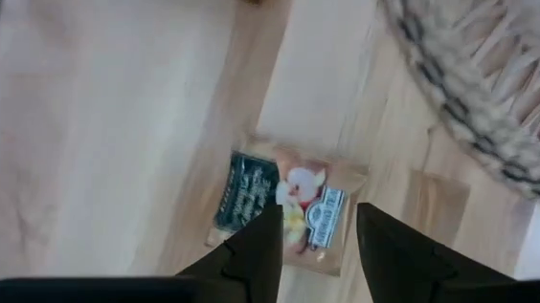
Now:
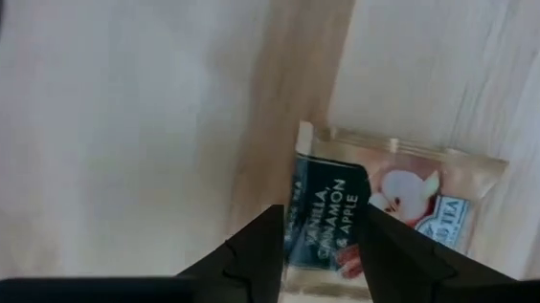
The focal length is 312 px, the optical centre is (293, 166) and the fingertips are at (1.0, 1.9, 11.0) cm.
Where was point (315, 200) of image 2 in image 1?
[242, 183]
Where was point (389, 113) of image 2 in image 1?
[295, 129]
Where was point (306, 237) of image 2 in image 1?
[235, 208]
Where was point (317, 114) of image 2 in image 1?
[249, 125]
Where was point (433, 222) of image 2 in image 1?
[320, 204]
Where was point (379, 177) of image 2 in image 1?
[286, 170]
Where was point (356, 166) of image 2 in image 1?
[271, 162]
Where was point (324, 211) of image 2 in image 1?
[247, 190]
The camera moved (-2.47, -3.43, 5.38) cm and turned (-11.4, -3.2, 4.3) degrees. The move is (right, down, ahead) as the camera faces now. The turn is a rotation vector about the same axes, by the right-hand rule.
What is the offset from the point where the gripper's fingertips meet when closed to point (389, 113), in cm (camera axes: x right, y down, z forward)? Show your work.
Same point in image 1: (295, 129)
Lens distortion: small
Without the rotation = (295, 129) rotated by (11.4, 3.2, -4.3) degrees = (308, 63)
Disparity in x = 308 − 389 = -81 px
Pixels from centre = 308 − 293 = 15 px
Depth = (focal length × move right − pixels from centre × move ahead) / disparity = (312 × (-2.47) − 15 × 5.38) / (-81) = (-770.64 − 80.7) / (-81) = -851.34 / (-81) = 10.5 cm
Right of the camera = (x − centre x) × depth / focal length = (389 − 293) × 10.5 / 312 = 3.2 cm
Down from the camera = (y − centre y) × depth / focal length = (113 − 166) × 10.5 / 312 = -1.8 cm
From the fingertips = (right, down, depth) − fingertips = (3.2, -1.8, 10.5) − (1.0, 1.9, 11.0) = (2.2, -3.7, -0.5) cm
Would the fingertips close on that exact spot? no
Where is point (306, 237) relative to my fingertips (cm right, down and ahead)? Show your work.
Same point in image 1: (235, 208)
Lens distortion: small
Without the rotation = (235, 208) rotated by (11.4, 3.2, -4.3) degrees = (254, 149)
Disparity in y = 149 − 237 = -88 px
Pixels from centre = 149 − 166 = -17 px
Depth = (focal length × move down − pixels from centre × move ahead) / disparity = (312 × (-3.43) − (-17) × 5.38) / (-88) = (-1070.16 − (-91.46)) / (-88) = -978.7 / (-88) = 11.1 cm
Right of the camera = (x − centre x) × depth / focal length = (306 − 293) × 11.1 / 312 = 0.5 cm
Down from the camera = (y − centre y) × depth / focal length = (237 − 166) × 11.1 / 312 = 2.5 cm
From the fingertips = (right, down, depth) − fingertips = (0.5, 2.5, 11.1) − (1.0, 1.9, 11.0) = (-0.5, 0.6, 0.1) cm
Would the fingertips close on that exact spot? yes
